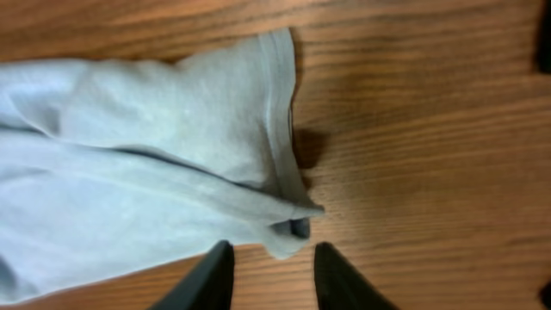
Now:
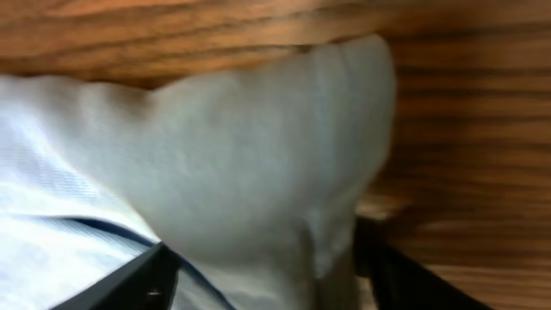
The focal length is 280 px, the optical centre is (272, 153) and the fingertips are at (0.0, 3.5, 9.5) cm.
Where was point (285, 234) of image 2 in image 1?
[253, 125]
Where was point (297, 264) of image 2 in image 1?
[260, 143]
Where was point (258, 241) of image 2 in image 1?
[240, 127]
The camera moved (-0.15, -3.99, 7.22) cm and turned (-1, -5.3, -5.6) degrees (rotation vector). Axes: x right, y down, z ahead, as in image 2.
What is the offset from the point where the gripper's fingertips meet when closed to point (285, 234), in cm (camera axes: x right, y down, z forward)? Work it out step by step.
In image 1: (253, 125)
Lens distortion: small
Without the rotation = (253, 125) rotated by (1, 5.3, 5.6) degrees = (282, 120)
Parallax in y = 120 − 234 = -114 px
Pixels from centre = 120 − 153 = -33 px
Depth = (focal length × move down − pixels from centre × move ahead) / parallax = (280 × (-3.99) − (-33) × 7.22) / (-114) = (-1117.2 − (-238.26)) / (-114) = -878.94 / (-114) = 7.7 cm
Right of the camera = (x − centre x) × depth / focal length = (285 − 272) × 7.7 / 280 = 0.4 cm
Down from the camera = (y − centre y) × depth / focal length = (234 − 153) × 7.7 / 280 = 2.2 cm
Offset = (right, down, depth) − fingertips = (0.4, 2.2, 7.7) − (0.0, 3.5, 9.5) = (0.4, -1.3, -1.8) cm
Would the fingertips close on that exact spot? no
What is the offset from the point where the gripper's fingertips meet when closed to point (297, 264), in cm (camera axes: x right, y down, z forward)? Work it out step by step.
In image 1: (260, 143)
Lens distortion: small
Without the rotation = (260, 143) rotated by (1, 5.3, 5.6) degrees = (287, 138)
Parallax in y = 138 − 264 = -126 px
Pixels from centre = 138 − 153 = -15 px
Depth = (focal length × move down − pixels from centre × move ahead) / parallax = (280 × (-3.99) − (-15) × 7.22) / (-126) = (-1117.2 − (-108.3)) / (-126) = -1008.9 / (-126) = 8.0 cm
Right of the camera = (x − centre x) × depth / focal length = (297 − 272) × 8.0 / 280 = 0.7 cm
Down from the camera = (y − centre y) × depth / focal length = (264 − 153) × 8.0 / 280 = 3.2 cm
Offset = (right, down, depth) − fingertips = (0.7, 3.2, 8.0) − (0.0, 3.5, 9.5) = (0.7, -0.3, -1.5) cm
Would the fingertips close on that exact spot? yes
